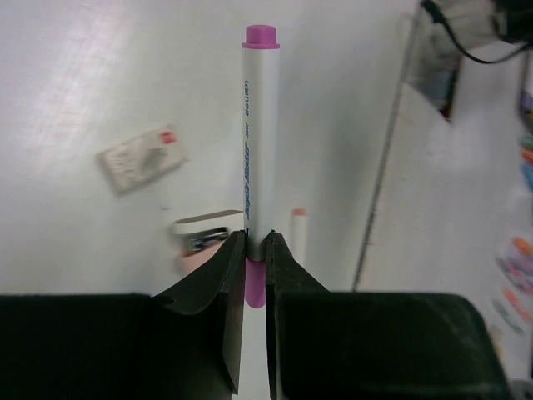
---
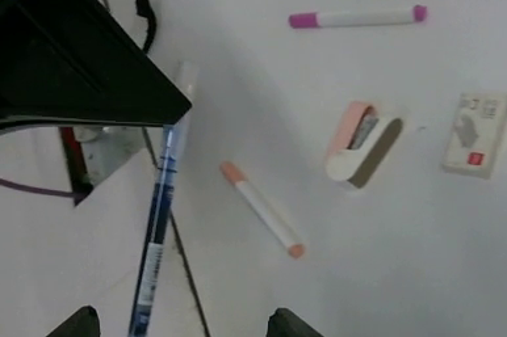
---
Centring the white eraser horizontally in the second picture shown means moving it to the left.
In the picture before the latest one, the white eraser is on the left.
